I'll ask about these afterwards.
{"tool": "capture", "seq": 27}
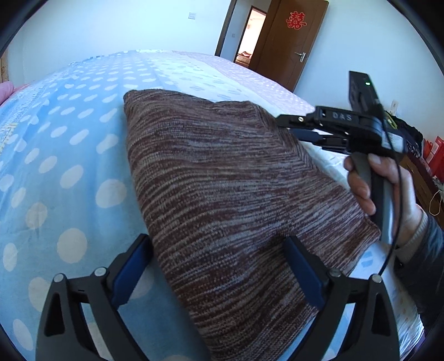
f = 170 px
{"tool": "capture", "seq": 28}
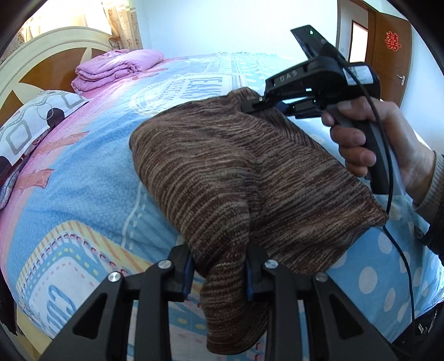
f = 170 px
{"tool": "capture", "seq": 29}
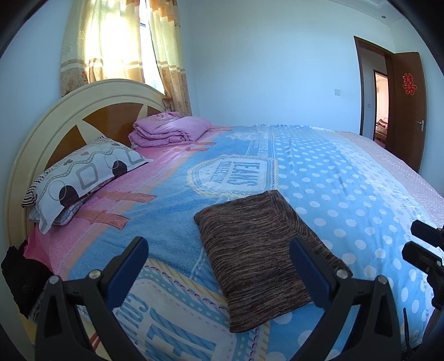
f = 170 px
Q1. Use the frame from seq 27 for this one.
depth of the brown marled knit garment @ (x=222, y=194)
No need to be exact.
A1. Roughly 12 centimeters

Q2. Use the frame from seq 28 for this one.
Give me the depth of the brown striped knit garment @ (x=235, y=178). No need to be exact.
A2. Roughly 11 centimeters

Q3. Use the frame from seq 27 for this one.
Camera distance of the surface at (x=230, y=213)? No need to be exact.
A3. Roughly 11 centimeters

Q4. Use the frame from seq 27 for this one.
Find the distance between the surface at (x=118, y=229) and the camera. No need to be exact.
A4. Roughly 11 centimeters

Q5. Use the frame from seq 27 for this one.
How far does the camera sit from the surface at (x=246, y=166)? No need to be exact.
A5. Roughly 15 centimeters

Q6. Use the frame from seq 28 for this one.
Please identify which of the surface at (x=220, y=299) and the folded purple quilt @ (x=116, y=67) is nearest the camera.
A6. The surface at (x=220, y=299)

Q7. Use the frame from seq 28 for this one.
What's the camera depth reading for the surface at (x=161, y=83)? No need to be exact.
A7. Roughly 47 centimeters

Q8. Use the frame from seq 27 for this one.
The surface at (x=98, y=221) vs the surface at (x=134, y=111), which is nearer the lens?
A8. The surface at (x=98, y=221)

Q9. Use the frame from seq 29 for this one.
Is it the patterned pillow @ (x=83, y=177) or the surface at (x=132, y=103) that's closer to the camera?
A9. The patterned pillow @ (x=83, y=177)

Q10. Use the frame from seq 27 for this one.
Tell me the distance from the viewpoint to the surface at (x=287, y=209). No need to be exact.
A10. Roughly 13 centimeters

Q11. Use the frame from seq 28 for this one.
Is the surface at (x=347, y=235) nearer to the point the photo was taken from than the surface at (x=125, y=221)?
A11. Yes

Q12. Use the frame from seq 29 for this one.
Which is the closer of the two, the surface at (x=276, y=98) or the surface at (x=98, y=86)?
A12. The surface at (x=98, y=86)

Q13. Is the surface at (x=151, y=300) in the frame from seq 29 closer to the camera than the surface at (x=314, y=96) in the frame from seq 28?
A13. No

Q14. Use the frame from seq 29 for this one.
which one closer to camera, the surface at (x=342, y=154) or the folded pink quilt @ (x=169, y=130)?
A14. The surface at (x=342, y=154)

